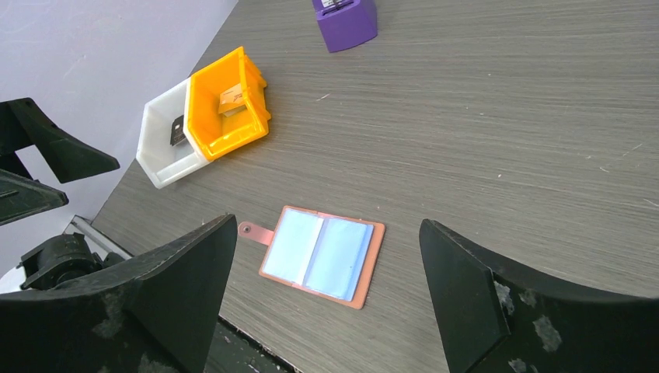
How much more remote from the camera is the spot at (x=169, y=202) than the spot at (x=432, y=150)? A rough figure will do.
Estimated 190 mm.
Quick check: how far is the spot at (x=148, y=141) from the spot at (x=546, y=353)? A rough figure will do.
approx 682 mm
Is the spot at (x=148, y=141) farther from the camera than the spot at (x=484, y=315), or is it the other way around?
It's the spot at (x=148, y=141).
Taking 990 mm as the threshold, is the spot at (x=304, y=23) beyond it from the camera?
No.
